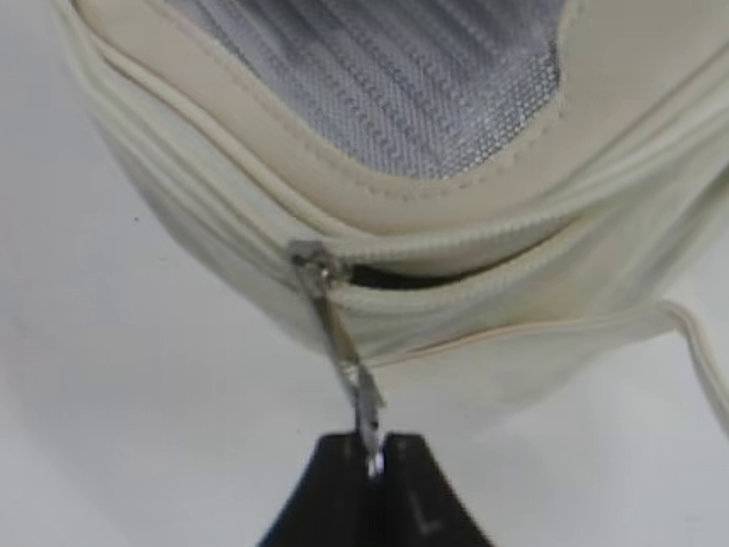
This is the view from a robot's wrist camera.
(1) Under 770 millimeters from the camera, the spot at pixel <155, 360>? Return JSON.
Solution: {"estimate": true}
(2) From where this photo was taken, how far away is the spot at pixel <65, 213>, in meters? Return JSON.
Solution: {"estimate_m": 0.349}
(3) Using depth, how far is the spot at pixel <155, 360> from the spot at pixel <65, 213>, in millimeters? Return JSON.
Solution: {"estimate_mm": 78}
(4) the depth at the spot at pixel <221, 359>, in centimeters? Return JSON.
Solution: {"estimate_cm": 31.9}
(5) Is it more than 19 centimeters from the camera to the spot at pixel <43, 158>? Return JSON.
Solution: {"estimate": true}
